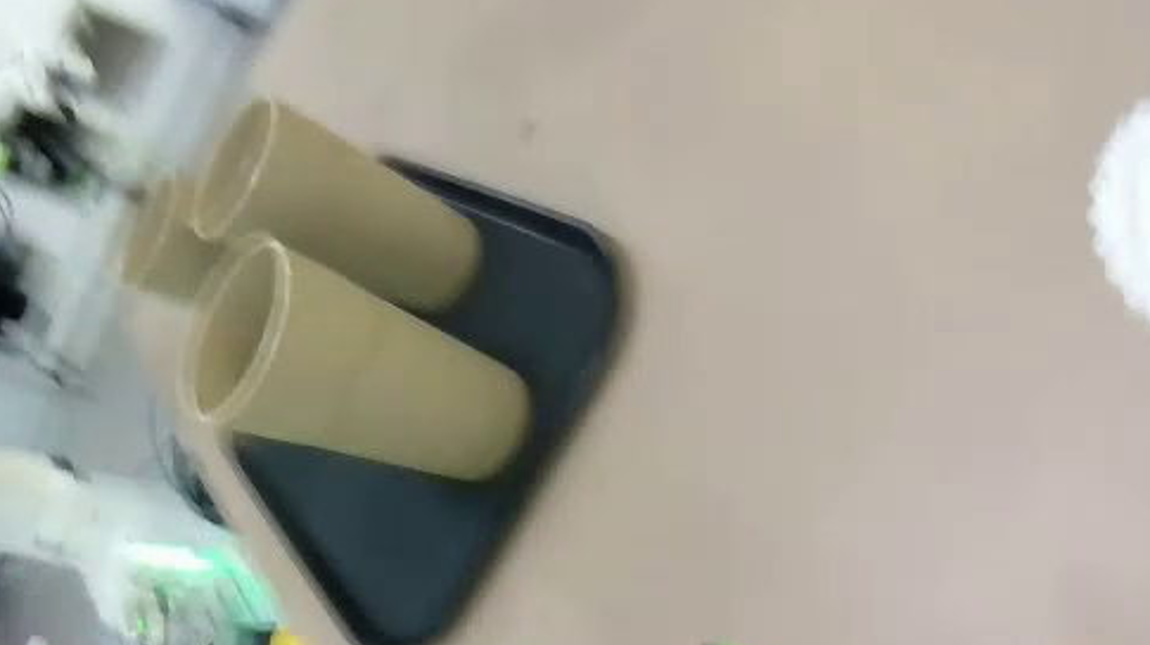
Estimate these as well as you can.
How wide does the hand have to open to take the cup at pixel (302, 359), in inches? 2.8 in.
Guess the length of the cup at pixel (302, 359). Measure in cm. 16.9 cm.
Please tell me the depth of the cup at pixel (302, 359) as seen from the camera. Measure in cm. 34.8 cm.
